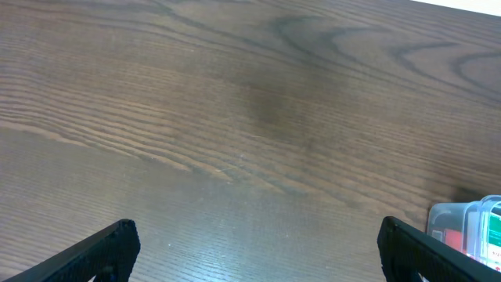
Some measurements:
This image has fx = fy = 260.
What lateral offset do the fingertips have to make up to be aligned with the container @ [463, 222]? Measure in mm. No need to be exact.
249 mm right
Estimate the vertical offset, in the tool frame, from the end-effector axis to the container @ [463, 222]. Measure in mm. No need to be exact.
144 mm down
